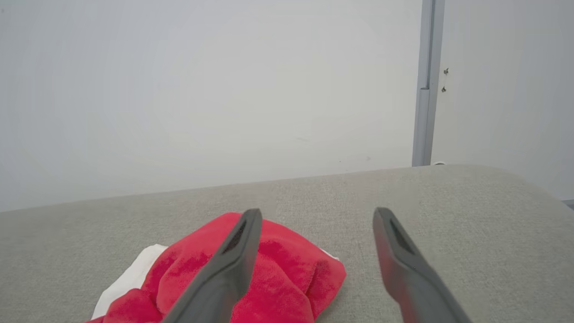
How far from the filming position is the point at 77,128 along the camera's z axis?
58.2 cm

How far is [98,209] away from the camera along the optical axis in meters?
0.46

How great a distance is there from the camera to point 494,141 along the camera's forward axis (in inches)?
24.60

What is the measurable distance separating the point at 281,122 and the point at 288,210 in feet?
0.86

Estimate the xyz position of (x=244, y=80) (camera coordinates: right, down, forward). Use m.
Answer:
(-0.082, -0.157, 0.545)

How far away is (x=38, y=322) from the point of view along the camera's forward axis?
26.5 cm

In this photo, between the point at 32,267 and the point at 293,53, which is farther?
the point at 293,53

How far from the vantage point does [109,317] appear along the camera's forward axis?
0.20m

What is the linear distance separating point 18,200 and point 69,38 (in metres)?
0.40

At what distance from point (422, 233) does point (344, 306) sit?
0.12 meters

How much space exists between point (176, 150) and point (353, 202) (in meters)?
0.41

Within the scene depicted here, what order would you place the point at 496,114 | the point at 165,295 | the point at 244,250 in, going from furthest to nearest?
1. the point at 496,114
2. the point at 165,295
3. the point at 244,250

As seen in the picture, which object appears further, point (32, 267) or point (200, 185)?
point (200, 185)

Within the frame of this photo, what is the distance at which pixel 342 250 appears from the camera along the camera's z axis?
277 mm

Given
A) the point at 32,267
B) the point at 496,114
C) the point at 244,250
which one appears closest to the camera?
the point at 244,250

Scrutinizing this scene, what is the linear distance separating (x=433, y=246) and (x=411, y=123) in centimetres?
37.5

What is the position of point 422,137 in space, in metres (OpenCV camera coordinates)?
(0.317, -0.057, 0.617)

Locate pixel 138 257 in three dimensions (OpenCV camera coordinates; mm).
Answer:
(-160, 104, 306)

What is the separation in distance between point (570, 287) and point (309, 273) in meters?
0.23

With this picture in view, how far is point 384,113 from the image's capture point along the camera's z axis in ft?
1.86

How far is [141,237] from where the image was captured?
358mm

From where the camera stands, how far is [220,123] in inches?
22.77
